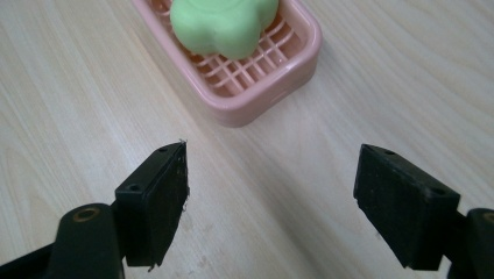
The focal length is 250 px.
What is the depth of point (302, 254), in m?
0.16
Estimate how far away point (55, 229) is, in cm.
17.3
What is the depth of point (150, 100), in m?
0.18
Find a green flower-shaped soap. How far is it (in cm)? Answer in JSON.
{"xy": [218, 26], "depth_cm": 13.4}
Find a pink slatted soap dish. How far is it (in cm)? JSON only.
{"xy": [227, 84], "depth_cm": 16.7}
